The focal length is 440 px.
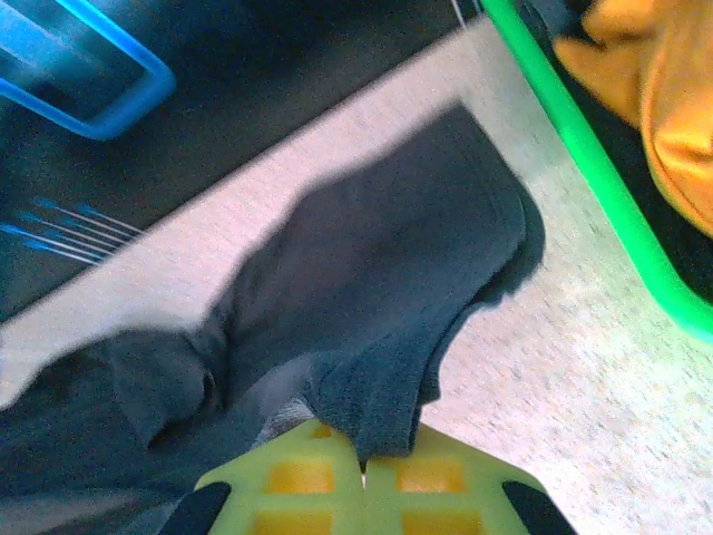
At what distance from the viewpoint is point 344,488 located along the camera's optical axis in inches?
2.50

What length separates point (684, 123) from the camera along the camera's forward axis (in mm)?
237

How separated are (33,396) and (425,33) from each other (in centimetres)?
60.8

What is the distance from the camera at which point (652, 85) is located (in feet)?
0.843

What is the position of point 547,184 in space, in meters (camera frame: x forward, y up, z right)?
(0.373, 0.075, 0.163)

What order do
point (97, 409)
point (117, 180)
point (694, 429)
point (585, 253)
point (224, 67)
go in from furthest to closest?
point (117, 180), point (97, 409), point (224, 67), point (585, 253), point (694, 429)

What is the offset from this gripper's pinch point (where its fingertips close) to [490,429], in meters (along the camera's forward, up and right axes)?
(0.253, -0.091, 0.104)

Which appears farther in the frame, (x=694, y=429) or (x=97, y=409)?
(x=97, y=409)

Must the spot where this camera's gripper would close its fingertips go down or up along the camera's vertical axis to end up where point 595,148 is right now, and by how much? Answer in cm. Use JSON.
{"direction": "up", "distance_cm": 11.1}

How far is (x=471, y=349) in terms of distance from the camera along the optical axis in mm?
369

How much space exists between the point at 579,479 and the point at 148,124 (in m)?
0.518

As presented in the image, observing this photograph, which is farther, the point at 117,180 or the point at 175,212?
the point at 175,212

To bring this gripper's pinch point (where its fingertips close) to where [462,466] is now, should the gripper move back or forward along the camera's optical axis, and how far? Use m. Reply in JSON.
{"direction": "back", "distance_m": 0.025}

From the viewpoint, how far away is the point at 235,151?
0.533m

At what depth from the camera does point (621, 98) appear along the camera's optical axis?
281 mm

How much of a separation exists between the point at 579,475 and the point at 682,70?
10.60 inches

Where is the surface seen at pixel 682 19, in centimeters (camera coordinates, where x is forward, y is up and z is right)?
(25.4, 14.8, 19.0)

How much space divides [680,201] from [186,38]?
16.13 inches

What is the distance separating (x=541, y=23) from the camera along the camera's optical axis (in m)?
0.332

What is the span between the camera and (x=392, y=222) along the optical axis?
42.3 centimetres

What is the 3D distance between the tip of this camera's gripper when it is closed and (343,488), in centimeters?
3.0

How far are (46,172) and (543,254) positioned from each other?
53.3 cm

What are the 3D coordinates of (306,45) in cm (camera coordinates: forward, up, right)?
(43.0, 22.5, -5.1)

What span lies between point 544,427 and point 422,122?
1.007 feet

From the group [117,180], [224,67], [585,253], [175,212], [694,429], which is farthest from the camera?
[175,212]

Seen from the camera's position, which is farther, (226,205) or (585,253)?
(226,205)

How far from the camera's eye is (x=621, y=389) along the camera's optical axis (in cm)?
31.2
